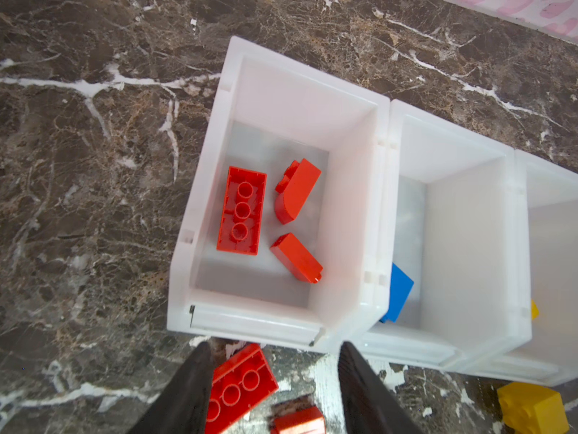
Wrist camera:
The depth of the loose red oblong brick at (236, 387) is 6.9 inches.
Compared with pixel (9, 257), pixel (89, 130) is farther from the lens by 1.1 inches.
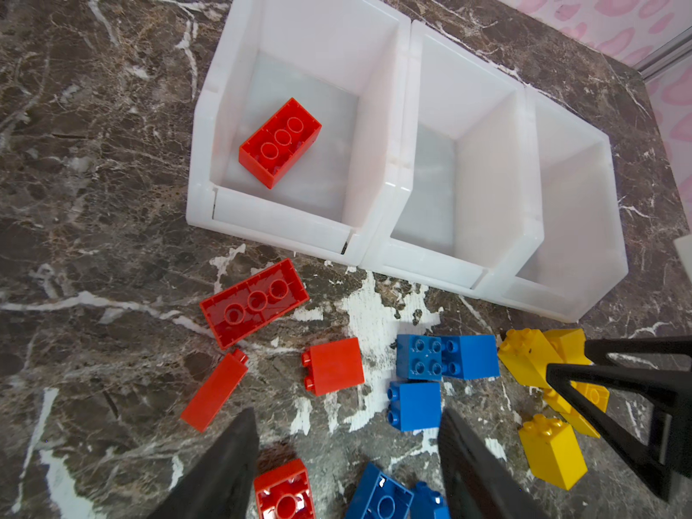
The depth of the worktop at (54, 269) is 7.0 inches.
